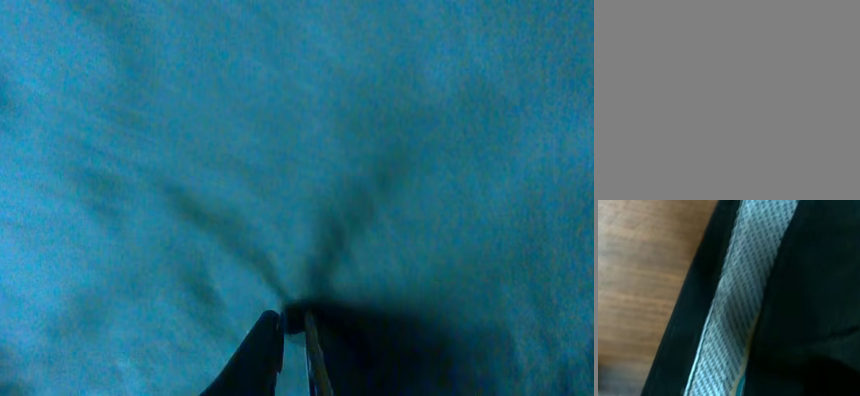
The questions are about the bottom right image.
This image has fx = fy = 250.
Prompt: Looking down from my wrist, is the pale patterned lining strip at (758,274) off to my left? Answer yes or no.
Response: No

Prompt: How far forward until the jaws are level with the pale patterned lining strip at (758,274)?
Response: Looks like 1 in.

